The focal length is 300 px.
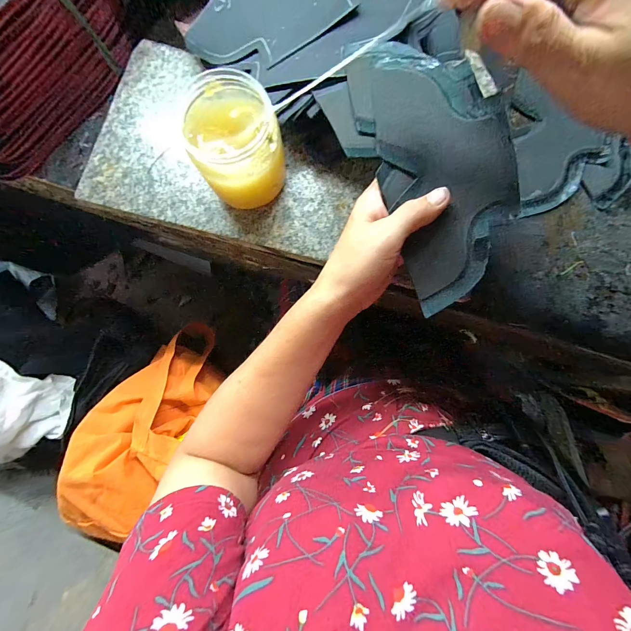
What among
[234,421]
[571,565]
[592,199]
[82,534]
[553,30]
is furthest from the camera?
[82,534]

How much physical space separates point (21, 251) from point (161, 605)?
0.63 metres

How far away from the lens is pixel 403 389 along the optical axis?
1.170ft

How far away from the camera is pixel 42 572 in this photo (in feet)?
1.28

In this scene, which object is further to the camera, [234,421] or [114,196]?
[114,196]

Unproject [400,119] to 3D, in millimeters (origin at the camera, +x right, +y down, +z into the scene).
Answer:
(64, -146, 222)

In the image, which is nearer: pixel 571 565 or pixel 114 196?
pixel 571 565

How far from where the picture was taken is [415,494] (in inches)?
8.57

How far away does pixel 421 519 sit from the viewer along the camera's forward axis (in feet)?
0.67

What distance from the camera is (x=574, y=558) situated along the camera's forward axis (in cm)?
16.9

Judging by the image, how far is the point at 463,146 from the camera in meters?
0.22

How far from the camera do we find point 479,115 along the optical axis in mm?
216

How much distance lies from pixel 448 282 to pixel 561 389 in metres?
0.18

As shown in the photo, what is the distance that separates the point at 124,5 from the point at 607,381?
0.60 m

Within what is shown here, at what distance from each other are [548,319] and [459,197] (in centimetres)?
16.9

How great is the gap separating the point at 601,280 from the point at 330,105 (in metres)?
0.30

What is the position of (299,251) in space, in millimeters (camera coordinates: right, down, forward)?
(-15, -62, 286)

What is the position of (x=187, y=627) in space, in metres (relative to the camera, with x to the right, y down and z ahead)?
(-0.067, 0.162, 0.154)

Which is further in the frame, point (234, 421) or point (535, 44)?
point (234, 421)

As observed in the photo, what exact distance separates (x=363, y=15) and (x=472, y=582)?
422mm

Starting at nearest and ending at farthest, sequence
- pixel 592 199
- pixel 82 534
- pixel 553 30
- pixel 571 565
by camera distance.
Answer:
pixel 553 30 < pixel 571 565 < pixel 592 199 < pixel 82 534

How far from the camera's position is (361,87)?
23.6cm

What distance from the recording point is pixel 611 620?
0.14m
